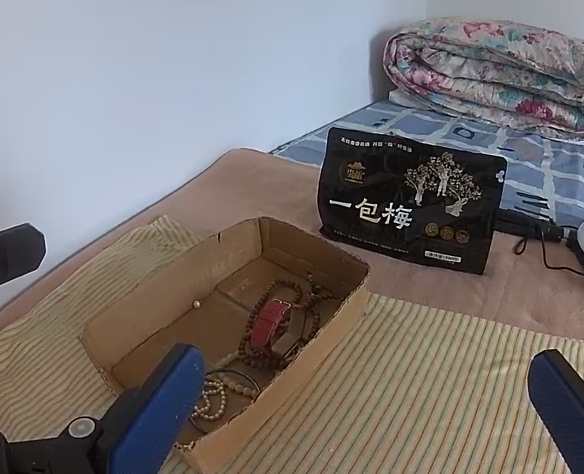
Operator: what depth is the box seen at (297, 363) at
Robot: I'd estimate 30.7 centimetres.
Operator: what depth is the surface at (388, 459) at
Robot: I'd estimate 27.3 centimetres.
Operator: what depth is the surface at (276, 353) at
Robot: I'd estimate 35.5 centimetres.
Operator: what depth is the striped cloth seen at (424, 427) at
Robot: I'd estimate 29.3 centimetres.
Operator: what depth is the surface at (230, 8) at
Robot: I'd estimate 64.6 centimetres.
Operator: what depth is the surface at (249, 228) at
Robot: I'd estimate 47.1 centimetres.
